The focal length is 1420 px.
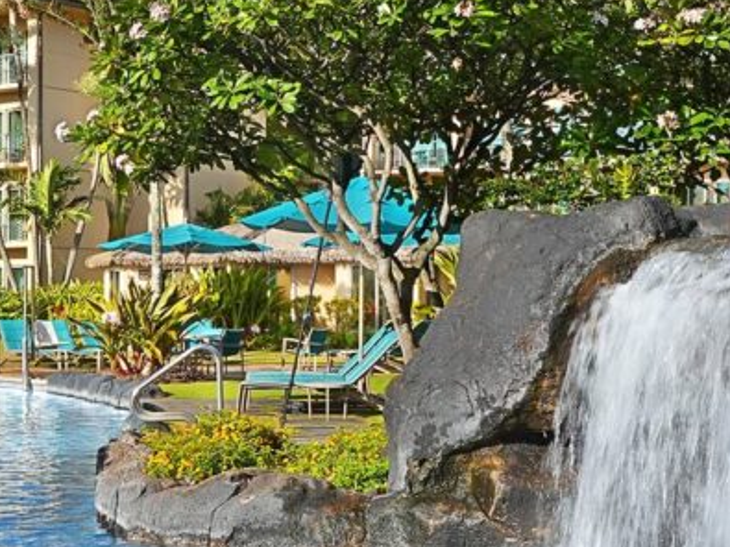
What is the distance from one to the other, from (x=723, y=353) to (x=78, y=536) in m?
5.72

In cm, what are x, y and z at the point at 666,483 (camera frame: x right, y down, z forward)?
(216, 151, 1039)

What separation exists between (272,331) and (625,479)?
23.7 metres

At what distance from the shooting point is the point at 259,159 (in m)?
18.0

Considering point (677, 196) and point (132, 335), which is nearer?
point (677, 196)

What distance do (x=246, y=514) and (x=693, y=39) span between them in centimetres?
868

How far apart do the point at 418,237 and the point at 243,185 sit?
32443mm

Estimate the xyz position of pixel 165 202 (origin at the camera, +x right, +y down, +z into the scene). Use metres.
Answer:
(-6.71, -2.39, 47.12)

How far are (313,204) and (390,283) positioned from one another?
29.6 ft

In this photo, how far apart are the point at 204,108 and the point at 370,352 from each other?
4252 mm

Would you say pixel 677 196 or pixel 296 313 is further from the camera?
pixel 296 313

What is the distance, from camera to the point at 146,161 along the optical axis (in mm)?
16956

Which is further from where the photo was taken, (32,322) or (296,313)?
(296,313)

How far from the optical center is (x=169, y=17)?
600 inches

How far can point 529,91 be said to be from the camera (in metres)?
17.1

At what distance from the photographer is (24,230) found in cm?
4941

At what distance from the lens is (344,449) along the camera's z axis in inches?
525

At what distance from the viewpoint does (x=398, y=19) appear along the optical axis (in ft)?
49.1

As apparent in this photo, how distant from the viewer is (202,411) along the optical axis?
1995 centimetres

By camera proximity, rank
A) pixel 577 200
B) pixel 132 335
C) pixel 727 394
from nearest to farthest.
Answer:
1. pixel 727 394
2. pixel 577 200
3. pixel 132 335

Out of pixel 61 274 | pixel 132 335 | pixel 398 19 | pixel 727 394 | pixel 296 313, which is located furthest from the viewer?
pixel 61 274

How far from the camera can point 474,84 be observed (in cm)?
1635

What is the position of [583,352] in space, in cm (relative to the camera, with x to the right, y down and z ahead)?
(171, 62, 1135)
